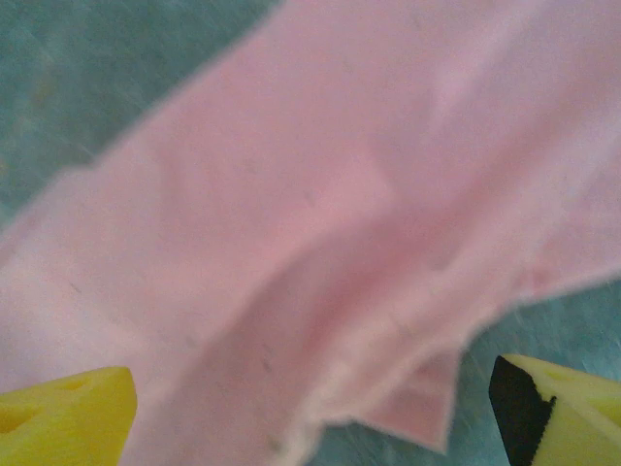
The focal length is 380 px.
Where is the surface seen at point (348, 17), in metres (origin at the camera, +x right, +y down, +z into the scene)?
(0.017, -0.087, 0.152)

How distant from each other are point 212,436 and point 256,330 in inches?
1.73

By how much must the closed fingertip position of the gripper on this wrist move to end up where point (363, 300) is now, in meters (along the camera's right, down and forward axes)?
(0.020, -0.010, 0.046)

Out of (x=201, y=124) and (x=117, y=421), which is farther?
(x=201, y=124)

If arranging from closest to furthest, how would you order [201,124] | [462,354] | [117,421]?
1. [117,421]
2. [462,354]
3. [201,124]

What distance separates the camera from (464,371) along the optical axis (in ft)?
0.434

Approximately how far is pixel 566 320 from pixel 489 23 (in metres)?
0.110

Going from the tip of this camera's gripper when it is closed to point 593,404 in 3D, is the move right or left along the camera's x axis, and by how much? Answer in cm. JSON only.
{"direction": "right", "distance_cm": 5.0}

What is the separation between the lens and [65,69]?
0.177 meters

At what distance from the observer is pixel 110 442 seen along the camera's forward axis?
84 mm

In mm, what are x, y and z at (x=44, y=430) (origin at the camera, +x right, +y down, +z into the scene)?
(-45, 34, 65)

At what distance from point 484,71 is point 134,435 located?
0.194m

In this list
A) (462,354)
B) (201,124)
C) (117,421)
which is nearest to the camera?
(117,421)

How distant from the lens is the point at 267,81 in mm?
156

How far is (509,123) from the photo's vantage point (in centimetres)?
13.5

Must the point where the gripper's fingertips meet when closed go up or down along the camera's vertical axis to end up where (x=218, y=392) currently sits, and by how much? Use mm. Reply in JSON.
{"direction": "down", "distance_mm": 26}

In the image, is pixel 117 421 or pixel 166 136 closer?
pixel 117 421

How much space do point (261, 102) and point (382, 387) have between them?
119 mm

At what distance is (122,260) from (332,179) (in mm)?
94

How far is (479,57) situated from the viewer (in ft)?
0.456

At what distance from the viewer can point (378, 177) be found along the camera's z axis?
142 millimetres

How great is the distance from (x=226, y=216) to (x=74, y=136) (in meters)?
0.085

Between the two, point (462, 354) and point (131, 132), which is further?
point (131, 132)

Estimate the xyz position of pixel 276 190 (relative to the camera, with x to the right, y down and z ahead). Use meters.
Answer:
(-0.012, -0.017, 0.150)

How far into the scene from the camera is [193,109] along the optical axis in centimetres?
16.1

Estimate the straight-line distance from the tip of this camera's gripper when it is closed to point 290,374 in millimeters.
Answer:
51

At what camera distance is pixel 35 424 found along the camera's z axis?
0.065m
